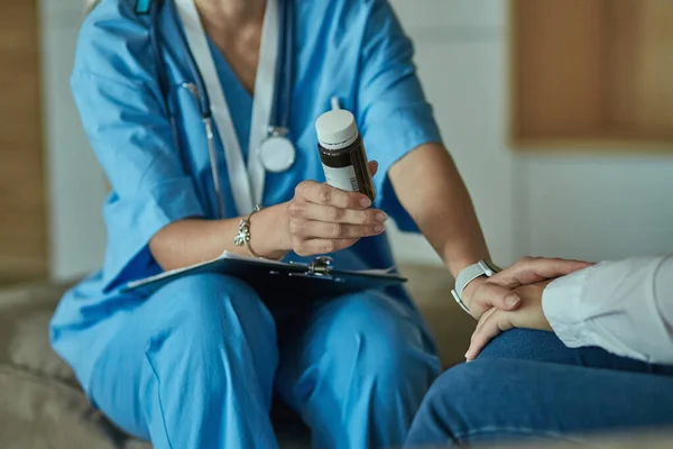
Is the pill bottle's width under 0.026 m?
no

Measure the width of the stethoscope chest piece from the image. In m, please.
0.04 m

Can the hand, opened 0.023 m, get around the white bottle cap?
no

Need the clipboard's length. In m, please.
0.33 m

